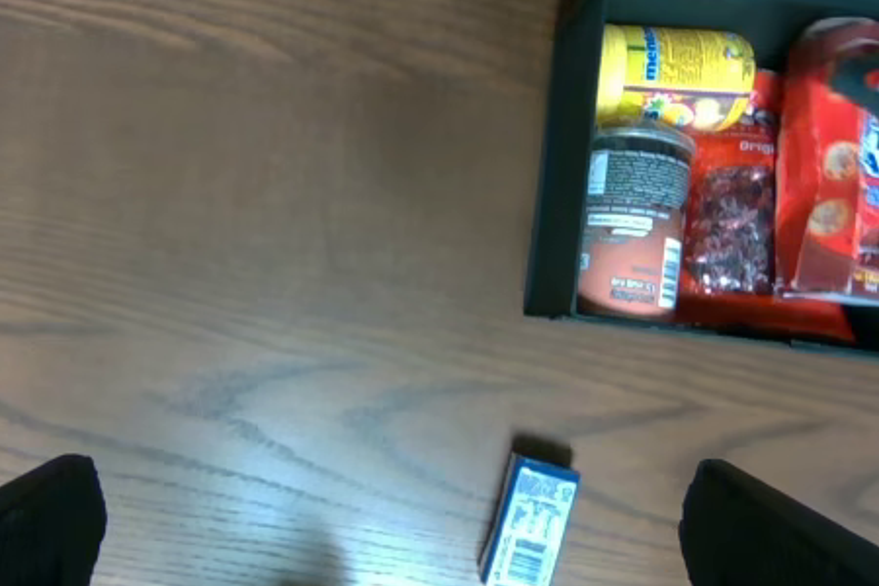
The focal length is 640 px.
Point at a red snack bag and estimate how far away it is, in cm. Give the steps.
Position in the image: (858, 172)
Edge pixels: (851, 304), (866, 19)
Span in the image = sqrt((866 - 851)^2 + (304 - 19)^2) = 285 px
Physical span ≈ 14.7 cm
Distance = focal length * physical span / span in the image = 640 * 14.7 / 285 = 33.0 cm
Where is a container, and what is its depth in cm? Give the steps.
Position in the image: (676, 71)
Edge pixels: (603, 70), (753, 84)
Span in the image = sqrt((753 - 603)^2 + (84 - 70)^2) = 151 px
Physical span ≈ 8.1 cm
Distance = focal length * physical span / span in the image = 640 * 8.1 / 151 = 34.3 cm
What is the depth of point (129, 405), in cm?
38.5
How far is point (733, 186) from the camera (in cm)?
36.5
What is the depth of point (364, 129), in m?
0.40
